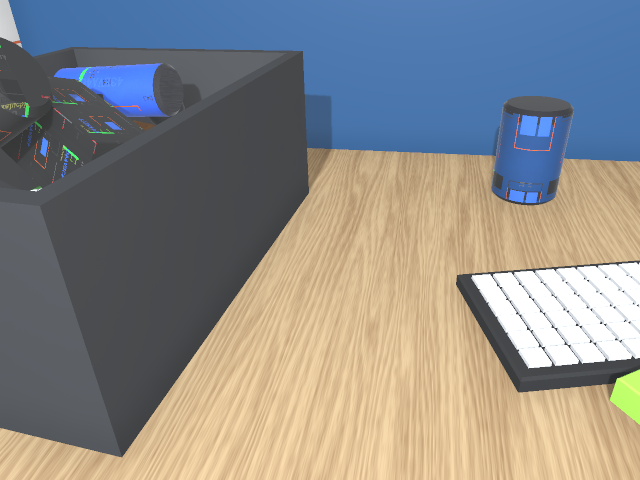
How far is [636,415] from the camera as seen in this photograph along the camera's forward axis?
12.78 inches

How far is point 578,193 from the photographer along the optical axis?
62.5cm

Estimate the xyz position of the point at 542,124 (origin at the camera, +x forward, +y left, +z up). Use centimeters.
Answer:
(55.0, -23.7, 12.3)

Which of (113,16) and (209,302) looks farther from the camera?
(113,16)

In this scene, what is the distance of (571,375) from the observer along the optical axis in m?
0.347

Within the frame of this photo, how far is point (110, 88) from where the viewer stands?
52.9cm

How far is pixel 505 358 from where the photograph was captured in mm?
366

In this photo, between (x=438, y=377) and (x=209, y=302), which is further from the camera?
(x=209, y=302)

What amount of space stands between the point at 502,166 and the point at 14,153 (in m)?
0.503

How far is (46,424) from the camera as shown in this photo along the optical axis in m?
0.321

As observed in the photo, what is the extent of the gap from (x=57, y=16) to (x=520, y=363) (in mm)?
797

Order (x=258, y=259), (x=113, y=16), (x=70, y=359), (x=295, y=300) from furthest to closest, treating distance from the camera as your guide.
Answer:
1. (x=113, y=16)
2. (x=258, y=259)
3. (x=295, y=300)
4. (x=70, y=359)

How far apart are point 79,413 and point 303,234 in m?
0.300

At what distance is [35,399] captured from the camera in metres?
0.310

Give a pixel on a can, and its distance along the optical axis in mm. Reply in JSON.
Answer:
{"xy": [133, 87], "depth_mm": 521}

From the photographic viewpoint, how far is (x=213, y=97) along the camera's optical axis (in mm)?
396

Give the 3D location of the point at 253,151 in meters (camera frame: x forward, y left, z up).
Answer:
(0.463, 0.060, 0.079)

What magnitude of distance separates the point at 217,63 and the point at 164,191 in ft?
1.008
